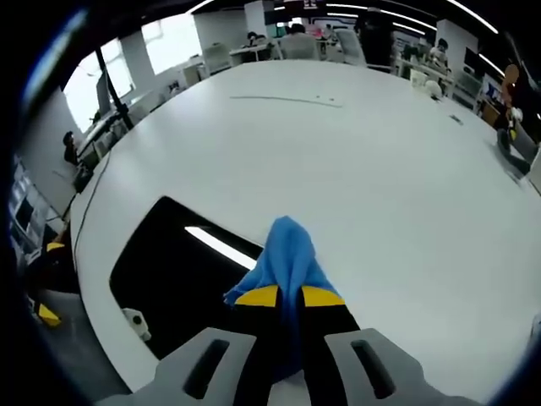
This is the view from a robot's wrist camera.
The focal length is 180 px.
- What's the depth of the spot at column 326, row 203 in this frame?
- 0.174 metres
- What's the depth of the spot at column 283, row 185 in this frame?
- 0.194 metres
- What's the depth of the spot at column 301, row 249 in this frame?
- 0.119 metres
